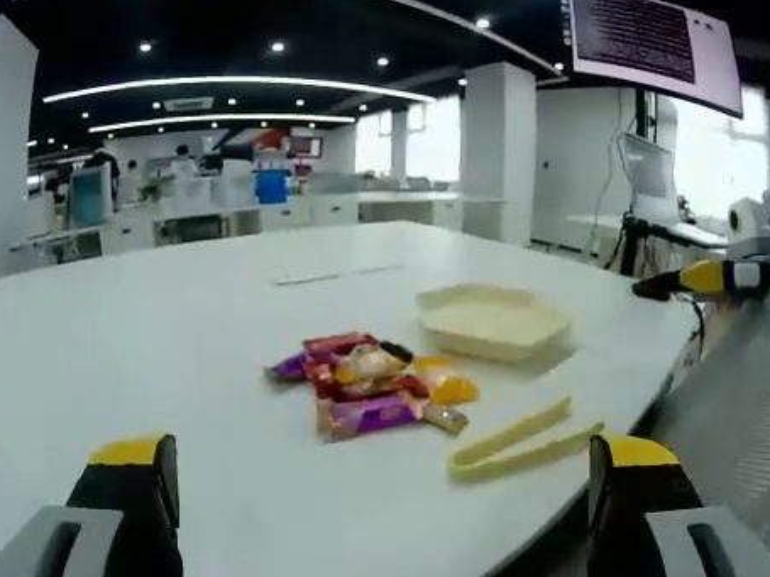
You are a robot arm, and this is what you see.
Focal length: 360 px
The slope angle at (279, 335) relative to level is 0 deg.
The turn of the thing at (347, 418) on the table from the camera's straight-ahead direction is 74 deg.
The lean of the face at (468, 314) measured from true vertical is 86 deg.
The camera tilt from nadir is 72 deg.
